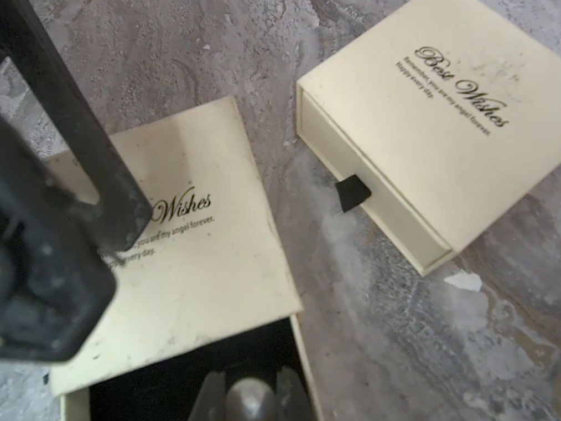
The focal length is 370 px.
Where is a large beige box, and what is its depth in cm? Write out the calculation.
Location: (446, 110)
Edges: (377, 25), (526, 193)
Span in the image = sqrt((526 - 377)^2 + (193 - 25)^2) = 225 px
Physical span ≈ 7.8 cm
Distance = focal length * physical span / span in the image = 370 * 7.8 / 225 = 12.8 cm
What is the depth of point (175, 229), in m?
0.12
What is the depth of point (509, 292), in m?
0.14
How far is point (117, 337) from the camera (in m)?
0.11
